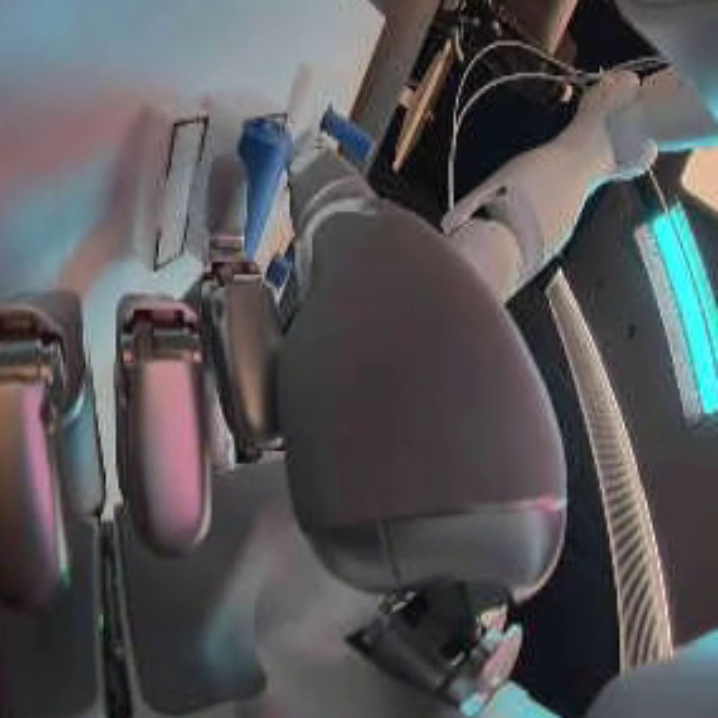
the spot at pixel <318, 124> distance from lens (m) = 0.238
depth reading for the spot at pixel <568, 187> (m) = 0.373
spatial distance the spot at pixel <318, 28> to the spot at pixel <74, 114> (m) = 0.159
